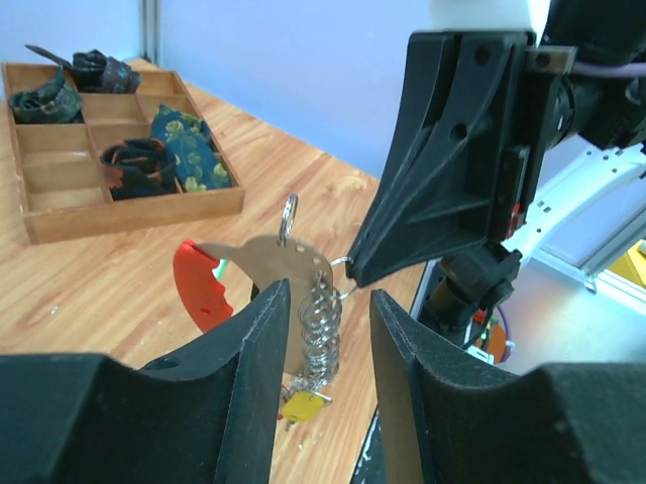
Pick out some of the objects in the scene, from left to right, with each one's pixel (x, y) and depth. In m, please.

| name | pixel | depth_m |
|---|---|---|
| green patterned cloth | [55, 102] | 0.530 |
| wooden compartment tray | [64, 195] | 0.510 |
| green patterned cloth | [132, 168] | 0.466 |
| green patterned cloth | [187, 137] | 0.569 |

